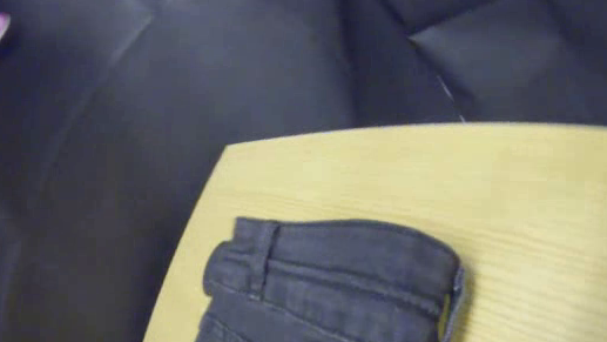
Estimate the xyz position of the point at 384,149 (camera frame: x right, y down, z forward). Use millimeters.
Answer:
(50, -16, 235)

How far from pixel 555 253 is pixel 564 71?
0.764 meters

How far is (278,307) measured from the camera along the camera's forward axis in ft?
0.598

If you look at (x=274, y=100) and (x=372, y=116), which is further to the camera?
(x=372, y=116)

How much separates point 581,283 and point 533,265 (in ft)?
0.070

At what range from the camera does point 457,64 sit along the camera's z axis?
2.407 ft

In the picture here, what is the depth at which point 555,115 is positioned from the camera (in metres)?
0.729

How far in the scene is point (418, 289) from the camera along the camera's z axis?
0.137 metres

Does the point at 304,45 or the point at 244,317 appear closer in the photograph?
the point at 244,317

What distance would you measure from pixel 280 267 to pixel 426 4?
26.89 inches

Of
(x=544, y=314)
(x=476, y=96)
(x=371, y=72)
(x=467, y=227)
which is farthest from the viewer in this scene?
(x=476, y=96)

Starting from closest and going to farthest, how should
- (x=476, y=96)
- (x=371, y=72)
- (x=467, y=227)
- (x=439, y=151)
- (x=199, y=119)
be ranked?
1. (x=467, y=227)
2. (x=439, y=151)
3. (x=199, y=119)
4. (x=371, y=72)
5. (x=476, y=96)

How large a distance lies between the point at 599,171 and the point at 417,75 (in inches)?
26.98

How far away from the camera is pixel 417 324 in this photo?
12.6 cm

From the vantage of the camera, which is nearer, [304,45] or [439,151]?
[439,151]

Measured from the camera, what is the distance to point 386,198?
8.10 inches

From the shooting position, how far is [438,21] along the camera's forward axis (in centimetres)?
68.5

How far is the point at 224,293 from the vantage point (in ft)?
0.726

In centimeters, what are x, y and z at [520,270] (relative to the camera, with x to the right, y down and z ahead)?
(8.2, 3.9, 11.9)

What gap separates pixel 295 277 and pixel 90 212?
368mm

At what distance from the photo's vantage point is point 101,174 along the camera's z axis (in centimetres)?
44.5

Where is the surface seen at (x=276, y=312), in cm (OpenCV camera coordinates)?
(-1.6, 8.1, 18.2)

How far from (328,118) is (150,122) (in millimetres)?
267
